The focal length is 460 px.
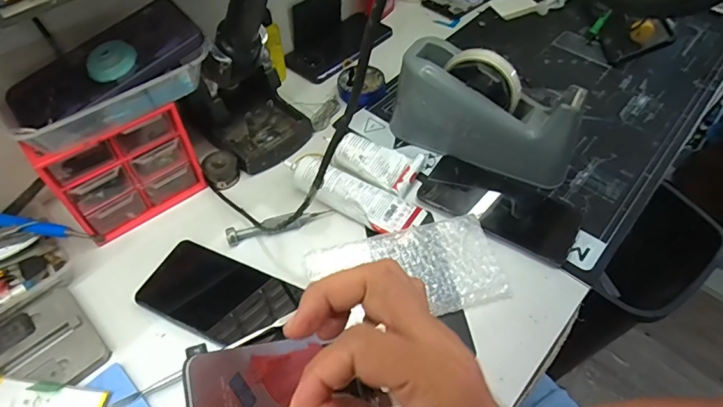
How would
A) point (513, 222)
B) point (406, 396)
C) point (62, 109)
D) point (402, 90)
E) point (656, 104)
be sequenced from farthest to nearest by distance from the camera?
point (656, 104), point (402, 90), point (513, 222), point (62, 109), point (406, 396)

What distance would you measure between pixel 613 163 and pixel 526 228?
159 mm

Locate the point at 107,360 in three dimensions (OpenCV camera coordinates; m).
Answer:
(-0.216, 0.133, 0.390)

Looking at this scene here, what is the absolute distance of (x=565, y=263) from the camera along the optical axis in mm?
445

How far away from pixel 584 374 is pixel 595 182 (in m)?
0.862

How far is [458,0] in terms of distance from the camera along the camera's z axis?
0.732m

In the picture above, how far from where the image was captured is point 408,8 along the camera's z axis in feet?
2.500

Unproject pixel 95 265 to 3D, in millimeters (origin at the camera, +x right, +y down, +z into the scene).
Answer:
(-262, 61, 451)

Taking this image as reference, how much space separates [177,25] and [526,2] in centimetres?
56.3

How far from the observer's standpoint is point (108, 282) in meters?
0.441

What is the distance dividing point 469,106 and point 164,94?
11.76 inches

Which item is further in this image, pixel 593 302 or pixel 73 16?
pixel 593 302

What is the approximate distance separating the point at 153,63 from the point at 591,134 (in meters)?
0.486

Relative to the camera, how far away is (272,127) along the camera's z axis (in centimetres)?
55.0

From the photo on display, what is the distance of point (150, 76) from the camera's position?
400 mm

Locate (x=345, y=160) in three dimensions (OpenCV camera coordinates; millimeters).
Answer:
(-18, -48, 508)

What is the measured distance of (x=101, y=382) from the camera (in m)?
0.368

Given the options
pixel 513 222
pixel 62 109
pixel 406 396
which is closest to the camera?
pixel 406 396

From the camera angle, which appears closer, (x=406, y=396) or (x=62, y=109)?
(x=406, y=396)

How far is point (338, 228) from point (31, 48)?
0.325 m

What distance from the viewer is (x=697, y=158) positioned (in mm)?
1055

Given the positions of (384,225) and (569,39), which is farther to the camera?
(569,39)

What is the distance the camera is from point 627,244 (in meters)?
1.013
